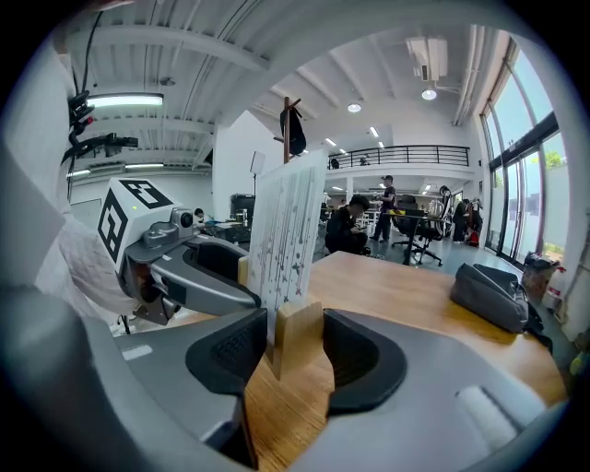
which farther the spot at pixel [287, 142] vs the spot at pixel [372, 176]: The spot at pixel [372, 176].
which farther the spot at pixel [364, 138] vs the spot at pixel [401, 147]: The spot at pixel [364, 138].
which farther the spot at pixel [362, 265] vs the spot at pixel [350, 124]: The spot at pixel [350, 124].
